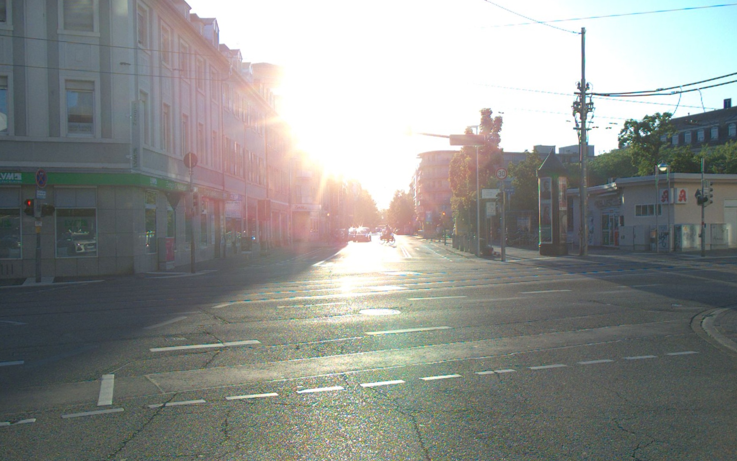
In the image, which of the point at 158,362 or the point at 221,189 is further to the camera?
the point at 221,189

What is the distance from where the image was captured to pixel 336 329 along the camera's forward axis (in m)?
10.7

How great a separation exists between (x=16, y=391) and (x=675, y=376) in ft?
22.1

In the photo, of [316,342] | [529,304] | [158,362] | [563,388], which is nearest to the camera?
[563,388]

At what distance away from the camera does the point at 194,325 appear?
11.4 meters

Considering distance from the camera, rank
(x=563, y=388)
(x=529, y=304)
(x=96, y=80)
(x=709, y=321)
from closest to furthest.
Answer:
(x=563, y=388)
(x=709, y=321)
(x=529, y=304)
(x=96, y=80)

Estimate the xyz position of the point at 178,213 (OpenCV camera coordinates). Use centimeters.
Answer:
(-892, -78, 3270)

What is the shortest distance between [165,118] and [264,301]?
768 inches

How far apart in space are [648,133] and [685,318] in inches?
1867

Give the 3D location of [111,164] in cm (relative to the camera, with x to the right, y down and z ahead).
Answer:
(-981, -239, 2654)

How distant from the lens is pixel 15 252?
25.3 m

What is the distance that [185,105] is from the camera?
3412cm

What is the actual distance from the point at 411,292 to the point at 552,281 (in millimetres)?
4554

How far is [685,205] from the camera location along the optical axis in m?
37.8

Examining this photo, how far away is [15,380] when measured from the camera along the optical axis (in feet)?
24.4

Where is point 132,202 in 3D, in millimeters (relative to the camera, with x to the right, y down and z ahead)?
(-9087, -1033, 26762)

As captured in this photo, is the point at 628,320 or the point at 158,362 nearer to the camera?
the point at 158,362

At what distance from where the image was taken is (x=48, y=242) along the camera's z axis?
25652 mm

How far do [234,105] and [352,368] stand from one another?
39.5 m

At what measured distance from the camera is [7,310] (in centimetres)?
1454

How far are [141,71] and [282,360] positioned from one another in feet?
74.8

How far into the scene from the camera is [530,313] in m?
12.5

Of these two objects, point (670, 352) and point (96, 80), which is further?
point (96, 80)
